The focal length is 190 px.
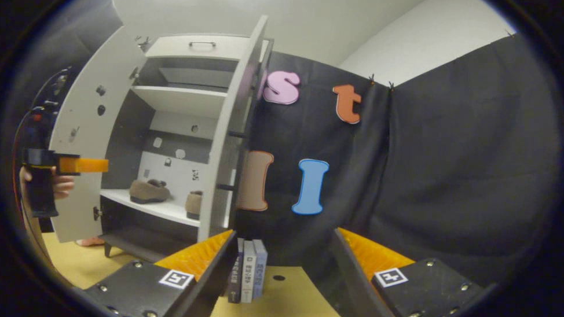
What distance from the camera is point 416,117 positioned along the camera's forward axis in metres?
0.856

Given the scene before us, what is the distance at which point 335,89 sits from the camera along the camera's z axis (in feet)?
3.339

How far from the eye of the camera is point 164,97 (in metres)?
0.606

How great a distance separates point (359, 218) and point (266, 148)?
69.2 cm

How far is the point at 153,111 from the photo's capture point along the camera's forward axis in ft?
2.412

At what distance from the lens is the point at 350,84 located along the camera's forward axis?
1054 mm

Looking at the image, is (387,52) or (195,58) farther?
(387,52)

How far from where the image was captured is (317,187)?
3.077 feet

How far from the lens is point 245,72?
31.0cm

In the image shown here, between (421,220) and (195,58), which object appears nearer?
(195,58)

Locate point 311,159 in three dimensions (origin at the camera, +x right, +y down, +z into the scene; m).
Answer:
(0.153, 0.009, 0.947)

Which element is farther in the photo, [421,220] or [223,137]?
[421,220]

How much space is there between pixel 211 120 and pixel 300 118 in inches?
18.11

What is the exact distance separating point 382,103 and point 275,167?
86.7 centimetres

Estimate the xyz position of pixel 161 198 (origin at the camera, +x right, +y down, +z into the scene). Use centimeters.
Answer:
(-48.7, 18.6, 62.1)

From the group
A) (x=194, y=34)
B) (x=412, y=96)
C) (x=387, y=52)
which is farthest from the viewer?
(x=387, y=52)

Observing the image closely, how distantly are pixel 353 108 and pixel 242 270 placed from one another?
1.079m

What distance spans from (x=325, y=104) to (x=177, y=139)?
0.807 metres

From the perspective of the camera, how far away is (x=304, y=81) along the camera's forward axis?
993 mm

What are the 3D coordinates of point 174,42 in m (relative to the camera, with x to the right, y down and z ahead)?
(-0.457, -0.549, 0.534)

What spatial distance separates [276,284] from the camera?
2.069 feet

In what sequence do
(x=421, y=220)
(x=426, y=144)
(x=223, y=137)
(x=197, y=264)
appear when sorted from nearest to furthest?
(x=197, y=264) → (x=223, y=137) → (x=421, y=220) → (x=426, y=144)

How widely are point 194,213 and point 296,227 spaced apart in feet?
1.793
